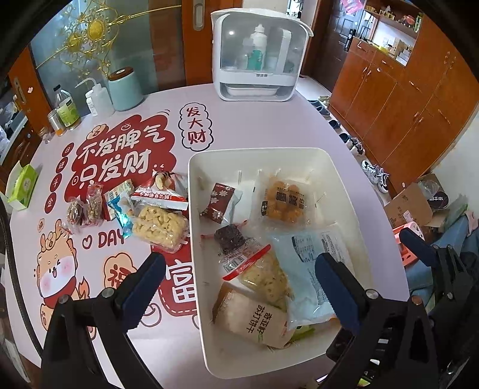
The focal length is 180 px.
- Report the depth value at the white bin. (Unit: inches)
= 11.7
- distance from camera to the orange snack pack @ (x=283, y=203), in inches?
= 11.2
- How far away from the viewer does the yellow puffed snack @ (x=160, y=224) sit, in inches?
= 10.6
- When you look at this photo, can you tell me which of the two, the teal canister or the maroon packet, is positioned farther away from the camera that took it?
= teal canister
- gripper aperture needed for the dark snack @ (x=229, y=236), in inches?
= 1.5
- What's the camera's distance to the pale blue bag, in inches?
= 8.8
- Pick the farther one: the white countertop cabinet or the beige cracker pack @ (x=251, y=320).
= white countertop cabinet
